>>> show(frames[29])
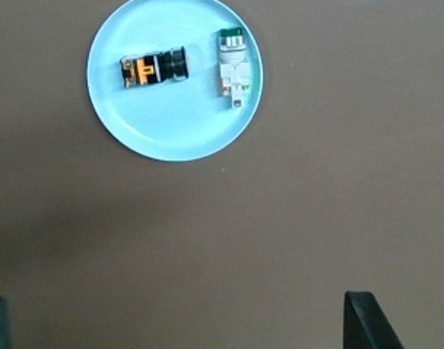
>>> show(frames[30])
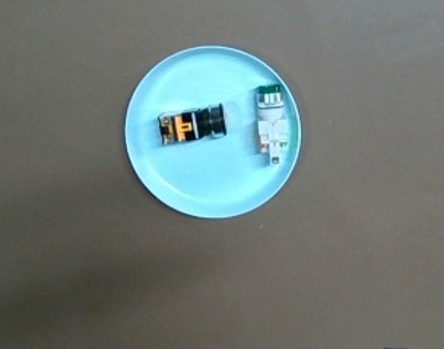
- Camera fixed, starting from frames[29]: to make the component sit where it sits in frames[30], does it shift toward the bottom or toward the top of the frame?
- toward the bottom
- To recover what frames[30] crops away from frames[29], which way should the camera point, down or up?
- down
